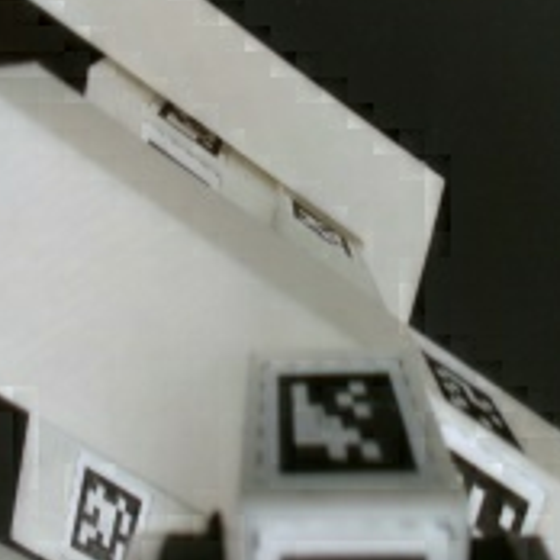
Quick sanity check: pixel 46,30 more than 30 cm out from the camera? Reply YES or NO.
NO
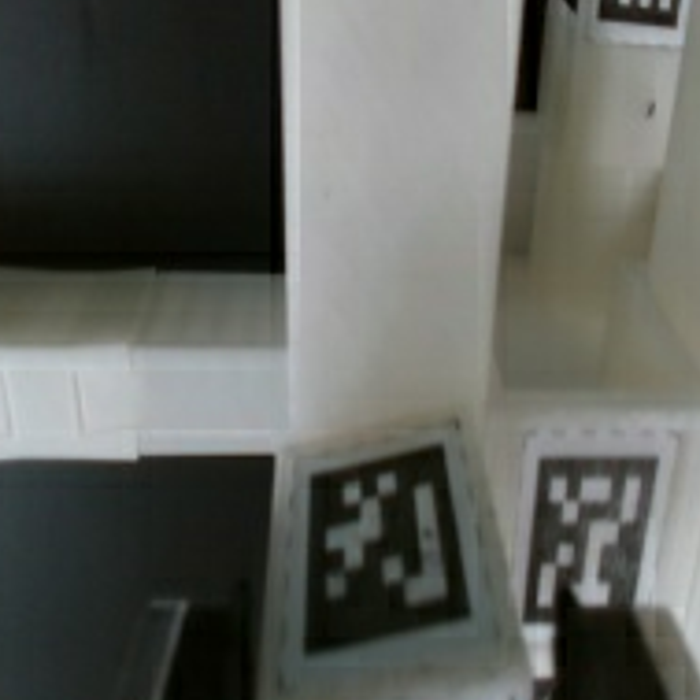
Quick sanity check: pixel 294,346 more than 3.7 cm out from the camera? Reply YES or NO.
YES
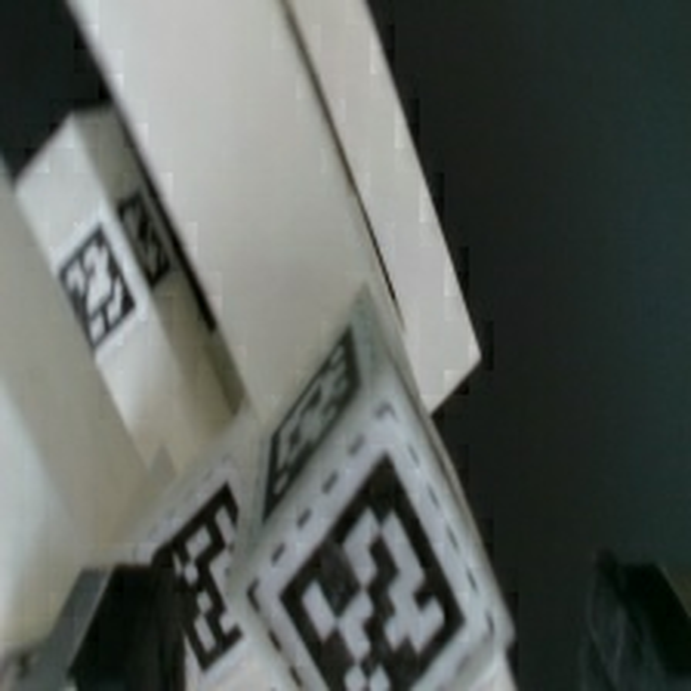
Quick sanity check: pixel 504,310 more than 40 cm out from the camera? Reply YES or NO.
NO
